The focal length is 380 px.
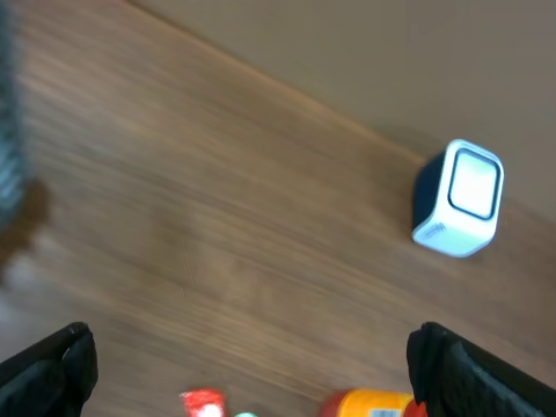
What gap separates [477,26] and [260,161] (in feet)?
0.939

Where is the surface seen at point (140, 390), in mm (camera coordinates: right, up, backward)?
(-116, -155, -311)

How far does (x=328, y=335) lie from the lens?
400mm

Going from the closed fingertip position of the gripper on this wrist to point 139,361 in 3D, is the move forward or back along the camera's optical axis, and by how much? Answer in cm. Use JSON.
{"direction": "forward", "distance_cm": 22.5}

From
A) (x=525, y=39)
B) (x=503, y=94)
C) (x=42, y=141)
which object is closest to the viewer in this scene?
(x=42, y=141)

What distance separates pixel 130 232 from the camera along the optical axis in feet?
1.217

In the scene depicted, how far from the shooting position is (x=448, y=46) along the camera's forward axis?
450 millimetres

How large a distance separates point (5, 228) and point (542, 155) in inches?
25.81

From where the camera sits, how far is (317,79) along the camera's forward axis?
53.7 cm

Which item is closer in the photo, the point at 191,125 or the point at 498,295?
the point at 191,125

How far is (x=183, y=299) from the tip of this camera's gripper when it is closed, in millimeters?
284

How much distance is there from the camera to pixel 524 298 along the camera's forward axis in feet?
1.754

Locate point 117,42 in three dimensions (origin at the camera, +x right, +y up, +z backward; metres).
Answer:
(-0.210, 0.217, -0.478)

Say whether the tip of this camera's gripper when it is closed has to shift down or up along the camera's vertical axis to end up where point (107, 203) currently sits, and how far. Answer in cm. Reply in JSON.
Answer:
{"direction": "up", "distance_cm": 3.9}

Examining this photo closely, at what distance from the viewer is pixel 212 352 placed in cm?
34.8

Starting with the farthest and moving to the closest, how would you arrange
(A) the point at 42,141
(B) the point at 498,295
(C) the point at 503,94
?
(B) the point at 498,295
(C) the point at 503,94
(A) the point at 42,141

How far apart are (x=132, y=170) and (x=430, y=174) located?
376mm

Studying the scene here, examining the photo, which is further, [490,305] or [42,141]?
[490,305]

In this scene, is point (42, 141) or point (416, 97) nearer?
point (42, 141)

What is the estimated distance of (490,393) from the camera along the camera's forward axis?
7.0 cm

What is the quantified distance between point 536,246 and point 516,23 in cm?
34.7

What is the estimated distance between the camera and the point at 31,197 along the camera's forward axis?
34.9 centimetres

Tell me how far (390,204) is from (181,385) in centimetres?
34.9

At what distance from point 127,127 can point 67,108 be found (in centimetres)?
6.8

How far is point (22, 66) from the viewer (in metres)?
0.410

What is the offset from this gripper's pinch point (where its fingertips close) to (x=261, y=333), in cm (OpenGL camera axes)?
(-1.1, -9.0, -27.8)

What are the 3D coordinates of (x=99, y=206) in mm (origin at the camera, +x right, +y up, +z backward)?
(-181, 2, -371)
